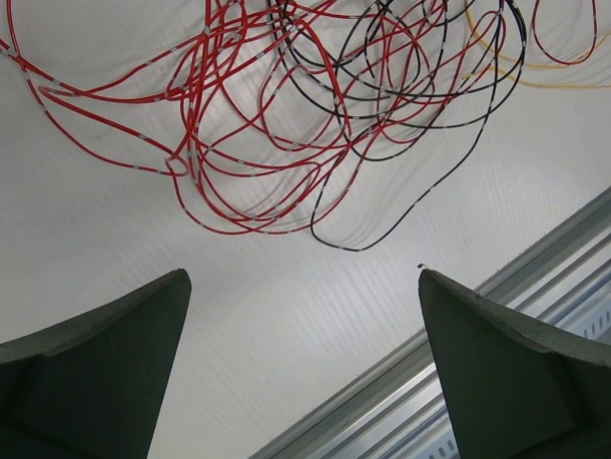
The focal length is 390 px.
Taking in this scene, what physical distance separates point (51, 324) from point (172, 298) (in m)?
0.128

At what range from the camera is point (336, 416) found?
31.6cm

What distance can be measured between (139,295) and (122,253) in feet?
0.375

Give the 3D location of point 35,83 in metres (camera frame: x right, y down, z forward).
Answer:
(-0.125, -0.067, 0.178)

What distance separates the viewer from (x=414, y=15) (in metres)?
0.233

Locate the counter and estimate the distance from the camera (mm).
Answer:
(285, 338), 273 mm

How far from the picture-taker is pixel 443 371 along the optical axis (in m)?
0.124

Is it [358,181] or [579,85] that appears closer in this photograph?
[358,181]

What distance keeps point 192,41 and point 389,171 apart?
14.1 cm

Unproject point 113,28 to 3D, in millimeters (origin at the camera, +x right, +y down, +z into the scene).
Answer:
(-91, -94, 182)

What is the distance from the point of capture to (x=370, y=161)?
25.4 cm

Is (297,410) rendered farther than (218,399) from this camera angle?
Yes

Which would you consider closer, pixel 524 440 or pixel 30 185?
pixel 524 440

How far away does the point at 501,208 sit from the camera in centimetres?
31.1

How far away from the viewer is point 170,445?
0.264m

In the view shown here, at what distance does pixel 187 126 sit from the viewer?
0.207 meters

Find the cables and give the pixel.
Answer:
(285, 98)

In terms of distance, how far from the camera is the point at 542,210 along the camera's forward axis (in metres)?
0.329
